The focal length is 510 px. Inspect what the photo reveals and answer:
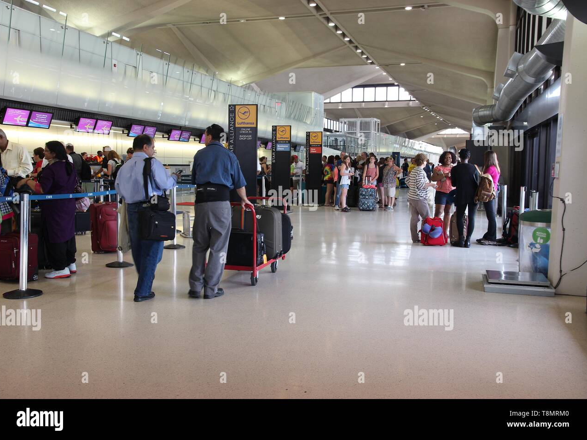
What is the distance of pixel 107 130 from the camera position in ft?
53.3

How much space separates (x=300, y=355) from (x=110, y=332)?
1.50 m

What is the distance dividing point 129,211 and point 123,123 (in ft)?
43.5

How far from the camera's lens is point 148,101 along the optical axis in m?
17.8

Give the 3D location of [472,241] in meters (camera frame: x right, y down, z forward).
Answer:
(3.18, 0.39, 9.03)

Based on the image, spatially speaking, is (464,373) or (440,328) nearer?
(464,373)

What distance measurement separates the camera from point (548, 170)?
494 inches

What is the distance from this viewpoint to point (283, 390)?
285 cm

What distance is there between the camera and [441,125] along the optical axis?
223 ft

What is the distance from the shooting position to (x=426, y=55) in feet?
76.5

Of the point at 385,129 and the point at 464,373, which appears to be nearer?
the point at 464,373

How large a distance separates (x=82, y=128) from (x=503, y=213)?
11.9 m

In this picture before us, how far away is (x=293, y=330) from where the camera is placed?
156 inches

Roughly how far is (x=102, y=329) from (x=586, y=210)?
4632 millimetres

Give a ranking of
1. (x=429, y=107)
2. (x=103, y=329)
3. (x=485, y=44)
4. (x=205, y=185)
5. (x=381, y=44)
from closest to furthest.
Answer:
(x=103, y=329)
(x=205, y=185)
(x=485, y=44)
(x=381, y=44)
(x=429, y=107)

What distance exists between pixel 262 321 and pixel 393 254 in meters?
3.87

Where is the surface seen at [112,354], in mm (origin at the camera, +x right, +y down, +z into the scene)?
(-1208, 896, 3389)

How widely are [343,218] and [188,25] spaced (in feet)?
52.1

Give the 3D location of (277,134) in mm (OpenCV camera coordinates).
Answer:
(-485, -2582, 15265)

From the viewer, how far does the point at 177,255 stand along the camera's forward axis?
7.33 m

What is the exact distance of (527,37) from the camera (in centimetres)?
1387

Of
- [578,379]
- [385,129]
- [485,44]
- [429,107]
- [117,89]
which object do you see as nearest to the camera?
[578,379]

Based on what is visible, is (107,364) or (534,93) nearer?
(107,364)
